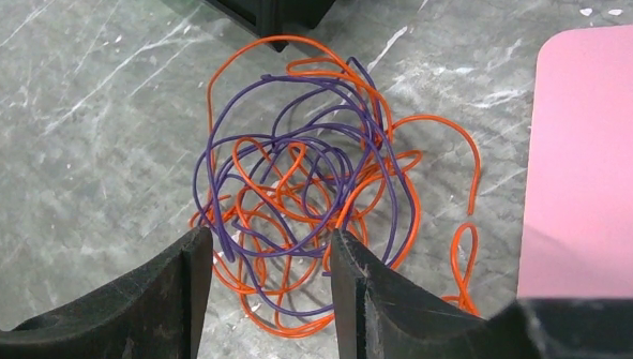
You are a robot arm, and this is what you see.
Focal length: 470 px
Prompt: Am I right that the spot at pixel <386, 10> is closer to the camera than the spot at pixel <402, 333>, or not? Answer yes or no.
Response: No

